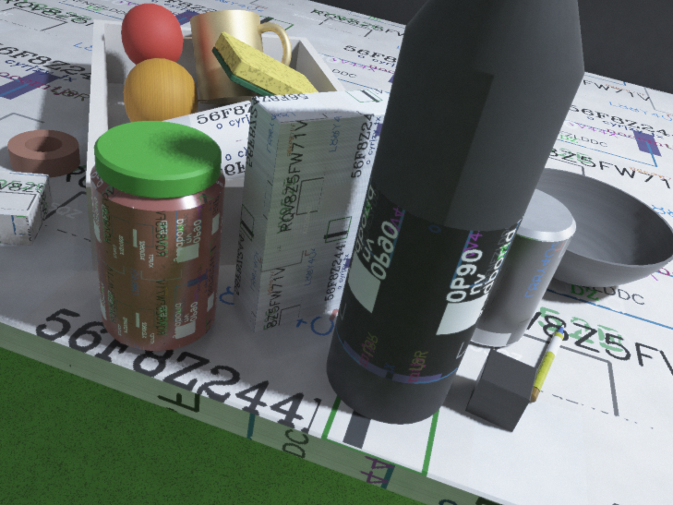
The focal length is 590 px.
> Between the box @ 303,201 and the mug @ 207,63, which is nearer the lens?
box
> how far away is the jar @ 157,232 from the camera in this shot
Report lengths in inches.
13.3
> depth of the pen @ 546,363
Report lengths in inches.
17.6
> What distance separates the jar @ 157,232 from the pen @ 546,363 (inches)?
11.8
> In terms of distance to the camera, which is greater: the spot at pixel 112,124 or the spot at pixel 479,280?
spot at pixel 112,124
